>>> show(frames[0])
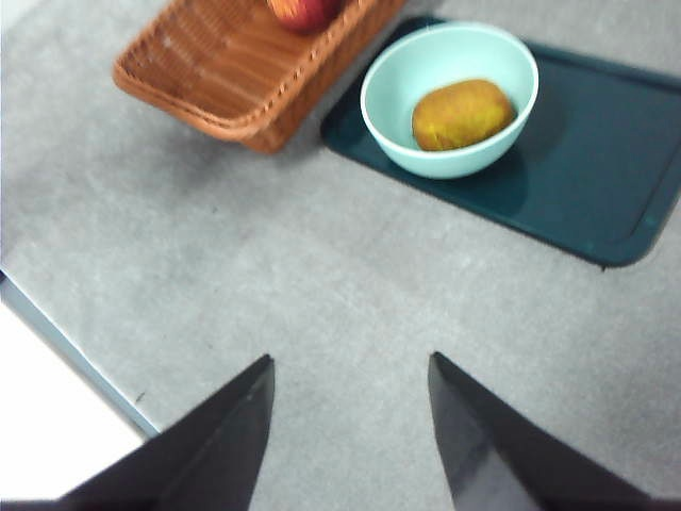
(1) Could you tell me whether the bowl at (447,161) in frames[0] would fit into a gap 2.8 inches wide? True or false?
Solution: False
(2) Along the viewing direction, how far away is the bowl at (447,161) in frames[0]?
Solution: 13 inches
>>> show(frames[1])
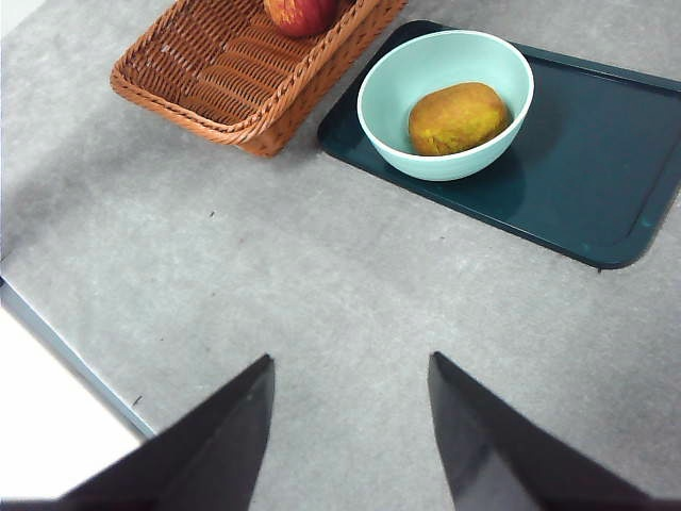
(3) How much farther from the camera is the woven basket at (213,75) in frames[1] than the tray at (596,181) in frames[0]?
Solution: 6 inches
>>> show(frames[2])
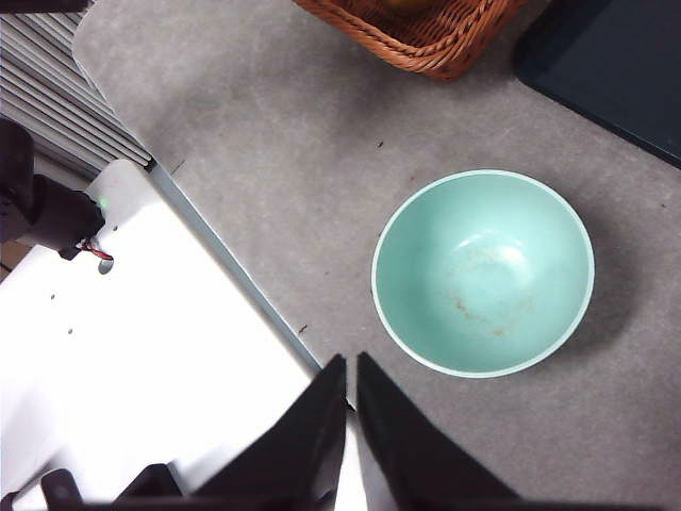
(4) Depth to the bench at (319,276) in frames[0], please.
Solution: 14 inches
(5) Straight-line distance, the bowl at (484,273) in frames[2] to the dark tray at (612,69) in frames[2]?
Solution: 6 inches
